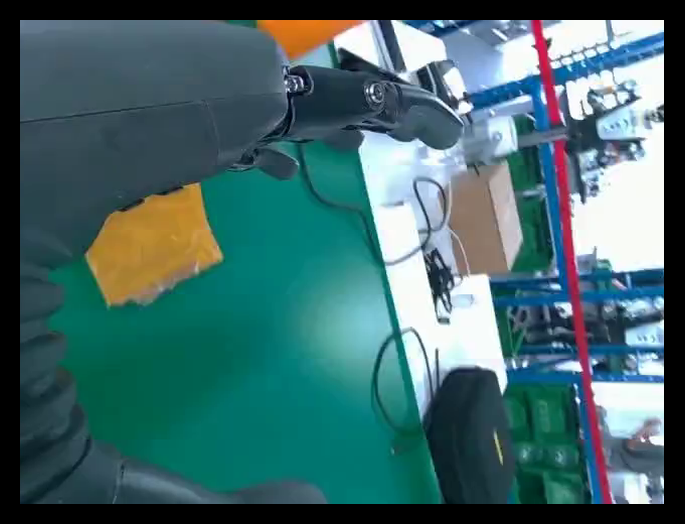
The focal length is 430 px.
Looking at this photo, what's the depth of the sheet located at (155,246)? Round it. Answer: 36 cm.
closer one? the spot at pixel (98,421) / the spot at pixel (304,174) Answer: The spot at pixel (98,421).
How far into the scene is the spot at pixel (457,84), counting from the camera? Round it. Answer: 84 cm.
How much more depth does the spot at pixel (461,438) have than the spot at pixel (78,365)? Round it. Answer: 41 cm.
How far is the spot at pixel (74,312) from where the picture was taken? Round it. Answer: 33 cm.
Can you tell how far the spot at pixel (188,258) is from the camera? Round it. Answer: 38 cm.
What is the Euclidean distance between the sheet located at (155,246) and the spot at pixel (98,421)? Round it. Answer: 14 cm.
